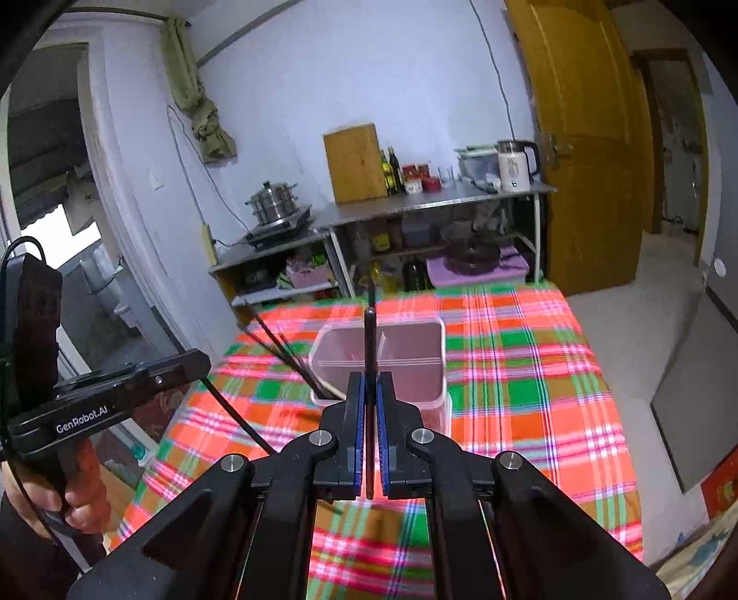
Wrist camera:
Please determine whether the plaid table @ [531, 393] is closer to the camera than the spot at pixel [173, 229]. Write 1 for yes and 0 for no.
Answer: 1
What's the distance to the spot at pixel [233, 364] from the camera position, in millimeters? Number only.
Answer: 567
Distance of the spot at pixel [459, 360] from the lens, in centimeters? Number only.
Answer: 41.5
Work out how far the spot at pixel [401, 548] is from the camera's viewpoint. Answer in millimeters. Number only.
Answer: 222
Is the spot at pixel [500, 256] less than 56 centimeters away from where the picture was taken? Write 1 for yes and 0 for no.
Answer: 0
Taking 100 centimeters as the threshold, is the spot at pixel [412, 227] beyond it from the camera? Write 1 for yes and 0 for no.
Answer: 1
